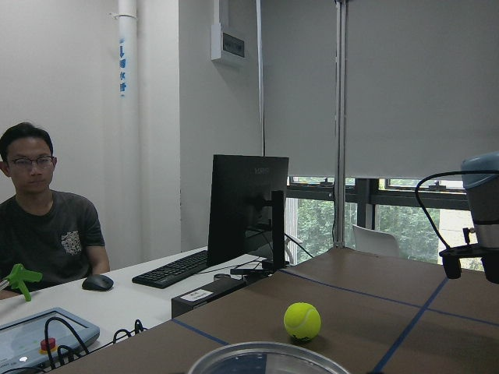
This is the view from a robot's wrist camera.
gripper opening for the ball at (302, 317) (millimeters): 67
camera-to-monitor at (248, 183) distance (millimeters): 1151
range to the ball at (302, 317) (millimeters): 649
